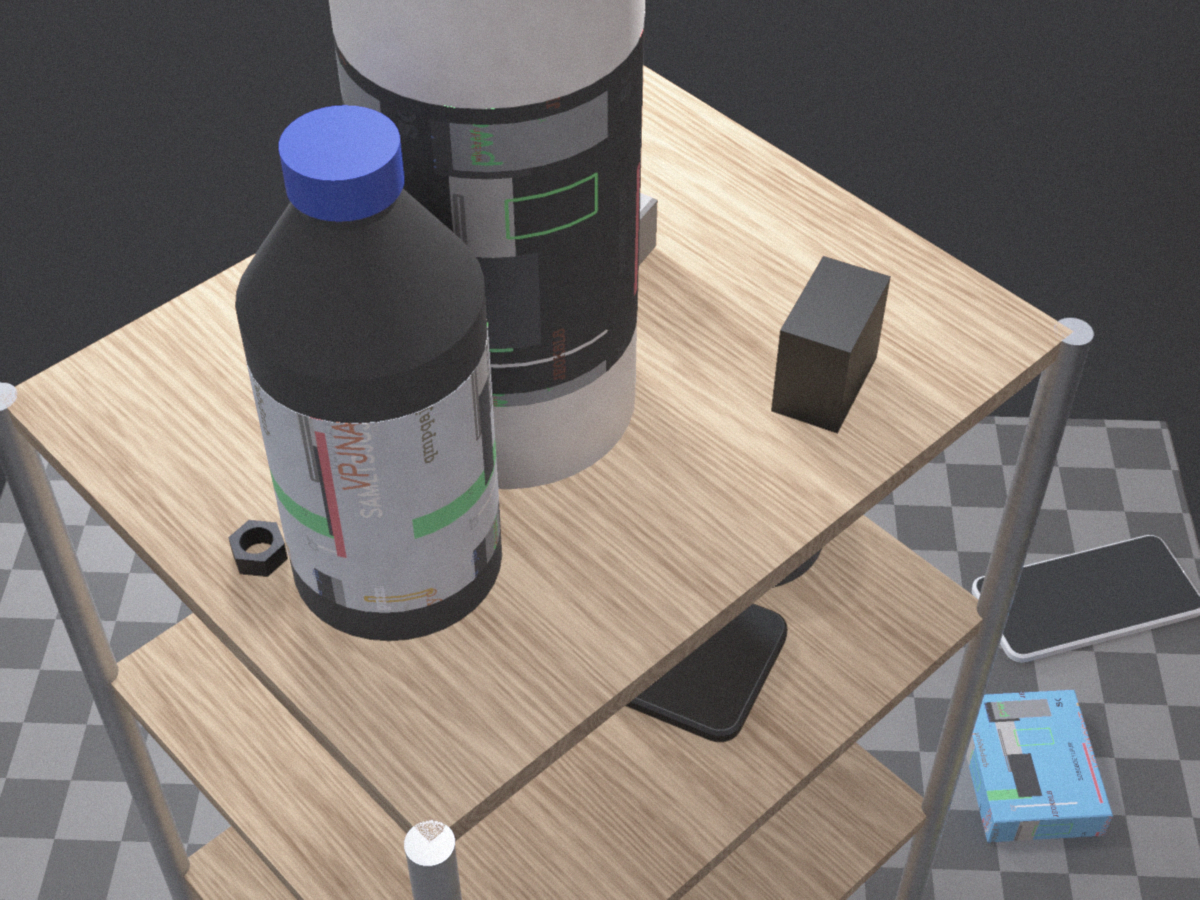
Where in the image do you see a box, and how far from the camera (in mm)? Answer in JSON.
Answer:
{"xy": [1036, 769], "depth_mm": 1058}

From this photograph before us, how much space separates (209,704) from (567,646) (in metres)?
0.245

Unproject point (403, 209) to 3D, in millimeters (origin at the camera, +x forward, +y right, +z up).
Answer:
(435, -51, 62)

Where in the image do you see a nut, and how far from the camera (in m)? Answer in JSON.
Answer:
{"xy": [255, 537], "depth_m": 0.545}

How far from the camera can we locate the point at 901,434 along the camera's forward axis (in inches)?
22.86

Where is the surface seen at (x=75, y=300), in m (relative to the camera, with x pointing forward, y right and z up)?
(2.526, -0.783, 0.223)

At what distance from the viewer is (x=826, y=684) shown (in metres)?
0.714

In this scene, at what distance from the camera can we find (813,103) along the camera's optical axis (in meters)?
2.853

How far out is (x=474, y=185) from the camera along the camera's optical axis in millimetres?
468

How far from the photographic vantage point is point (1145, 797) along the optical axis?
1074 millimetres

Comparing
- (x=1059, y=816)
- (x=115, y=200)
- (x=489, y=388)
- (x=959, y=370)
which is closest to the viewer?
(x=489, y=388)

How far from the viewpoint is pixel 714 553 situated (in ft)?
1.790

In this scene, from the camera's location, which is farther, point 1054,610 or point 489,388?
point 1054,610

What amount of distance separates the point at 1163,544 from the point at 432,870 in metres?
0.856

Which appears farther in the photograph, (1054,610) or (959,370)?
(1054,610)

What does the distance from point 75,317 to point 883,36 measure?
1.465 m

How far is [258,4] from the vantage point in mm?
3048

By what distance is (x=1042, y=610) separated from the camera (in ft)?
3.813

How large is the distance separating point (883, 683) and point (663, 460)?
197 mm
